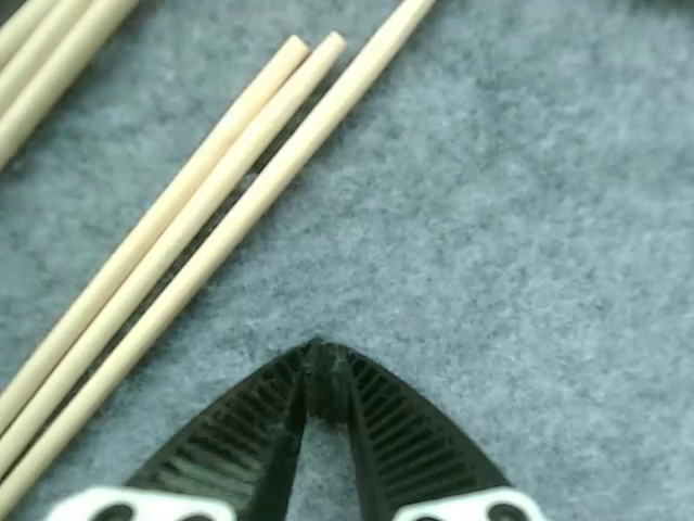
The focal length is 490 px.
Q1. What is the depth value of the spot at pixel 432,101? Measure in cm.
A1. about 10.6 centimeters

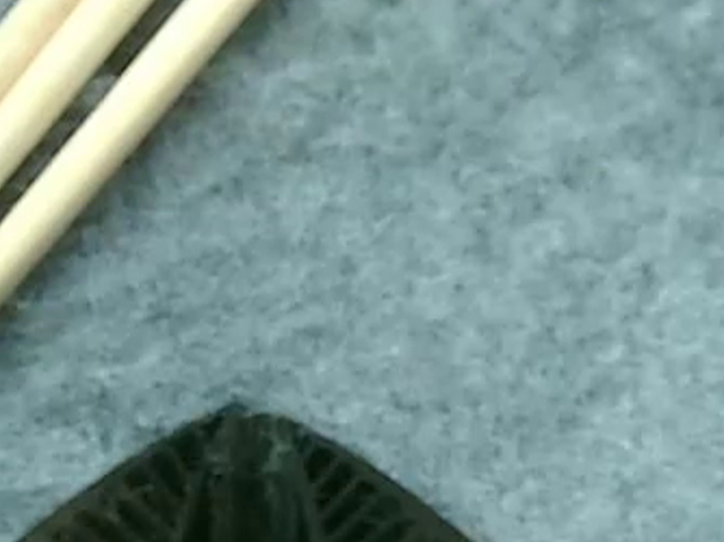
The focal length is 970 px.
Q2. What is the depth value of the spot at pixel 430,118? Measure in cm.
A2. about 11.0 centimeters

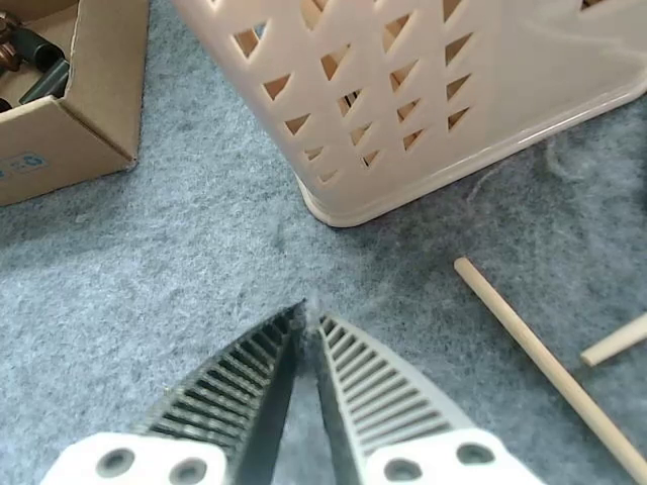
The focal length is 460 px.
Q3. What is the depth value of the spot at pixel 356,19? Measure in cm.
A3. about 10.1 centimeters

